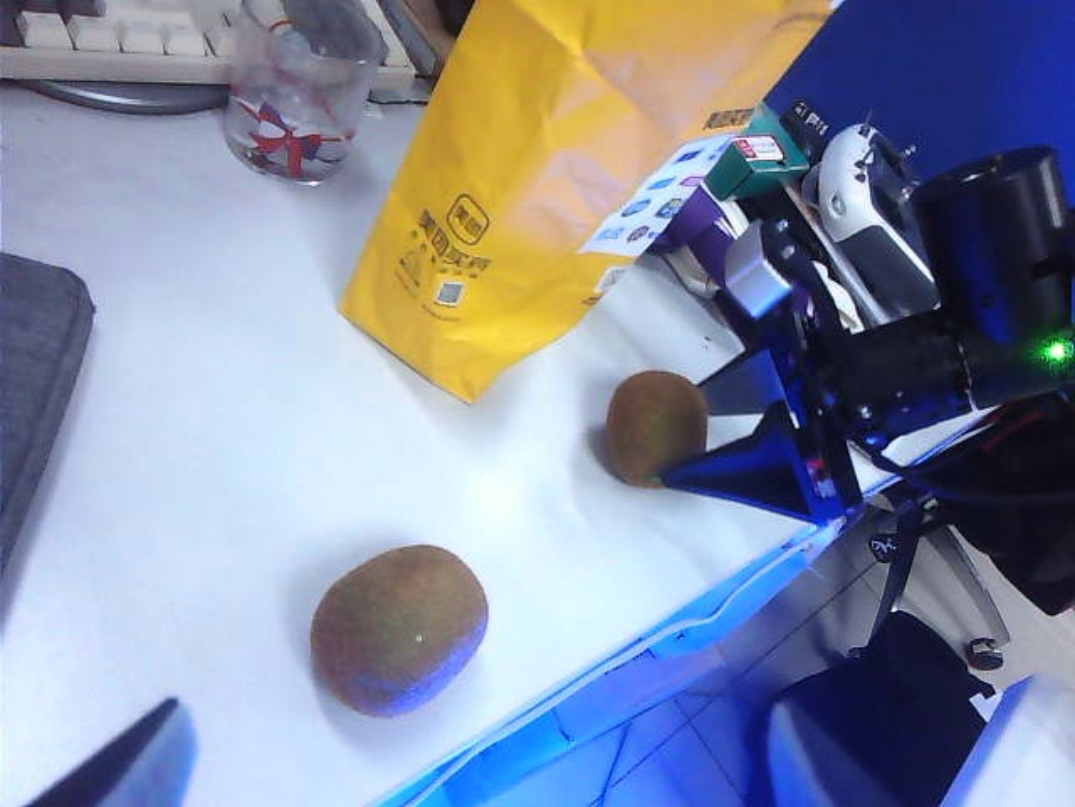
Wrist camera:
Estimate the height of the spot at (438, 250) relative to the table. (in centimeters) 8.9 cm.
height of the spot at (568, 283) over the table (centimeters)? 8.8 cm.
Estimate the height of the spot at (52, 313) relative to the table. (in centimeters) 2.3 cm.
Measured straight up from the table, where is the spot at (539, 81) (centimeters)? 18.3 cm.
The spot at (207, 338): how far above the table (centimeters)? 0.0 cm.
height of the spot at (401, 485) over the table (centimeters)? 0.0 cm.
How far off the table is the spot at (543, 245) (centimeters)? 11.5 cm.
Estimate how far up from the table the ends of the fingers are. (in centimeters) 22.5 cm.
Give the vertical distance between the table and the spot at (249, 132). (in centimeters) 2.2 cm.
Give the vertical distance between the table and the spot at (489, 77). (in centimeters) 17.0 cm.
